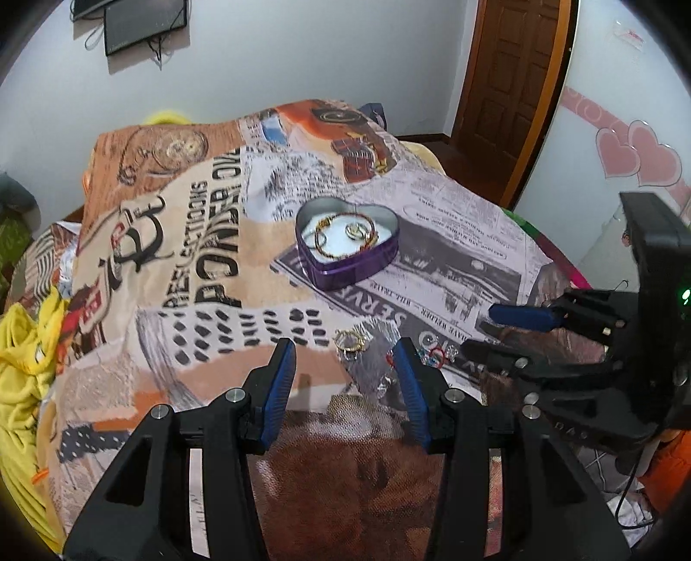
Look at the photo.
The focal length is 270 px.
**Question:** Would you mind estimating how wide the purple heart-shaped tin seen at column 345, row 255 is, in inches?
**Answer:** roughly 3.6 in

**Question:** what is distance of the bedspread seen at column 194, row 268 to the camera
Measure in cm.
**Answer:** Estimated at 20.4 cm.

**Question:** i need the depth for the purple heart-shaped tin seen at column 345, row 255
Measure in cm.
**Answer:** That's 22.5 cm.

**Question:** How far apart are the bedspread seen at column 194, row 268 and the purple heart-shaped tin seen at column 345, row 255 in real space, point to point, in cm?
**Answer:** Looks like 13.3 cm.

